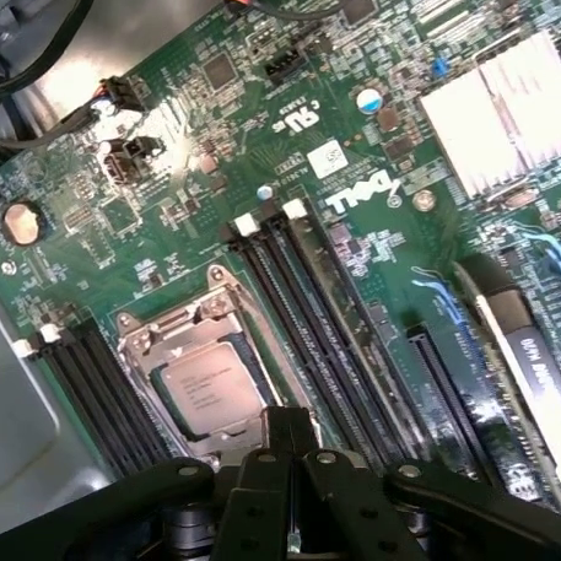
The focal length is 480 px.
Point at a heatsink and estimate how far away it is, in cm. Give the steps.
Location: (508, 118)
Opposite edges: (481, 64), (536, 168)
Span in pixels = sqrt((536 - 481)^2 + (168 - 64)^2) = 118 px
Actual span ≈ 4.2 cm
Depth = focal length * actual span / span in pixels = 480 * 4.2 / 118 = 17.1 cm
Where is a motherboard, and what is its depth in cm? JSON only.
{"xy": [363, 216], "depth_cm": 20.0}
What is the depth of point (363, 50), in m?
0.185
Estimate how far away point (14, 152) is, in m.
0.253
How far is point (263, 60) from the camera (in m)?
0.195
